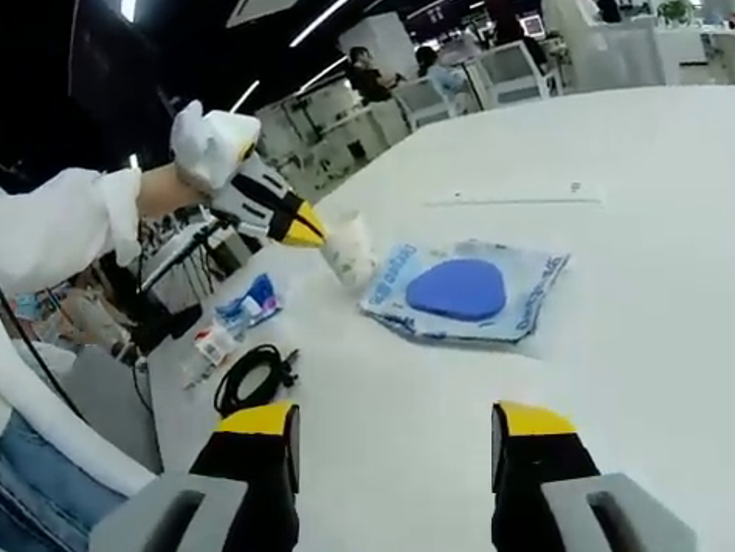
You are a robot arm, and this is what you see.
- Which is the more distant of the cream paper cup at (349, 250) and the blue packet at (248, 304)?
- The blue packet.
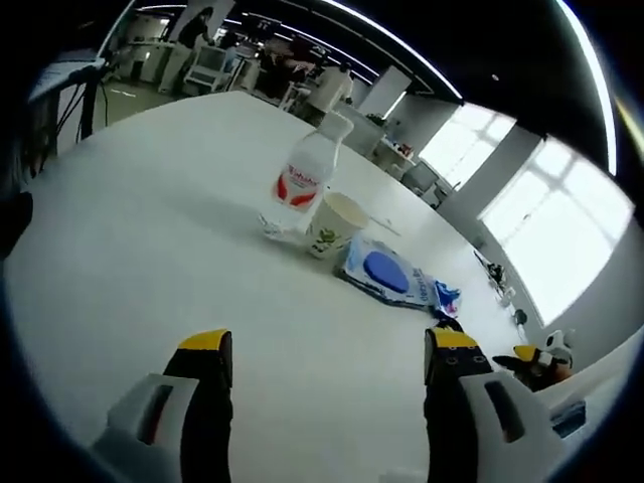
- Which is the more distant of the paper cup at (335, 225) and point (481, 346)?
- Point (481, 346).
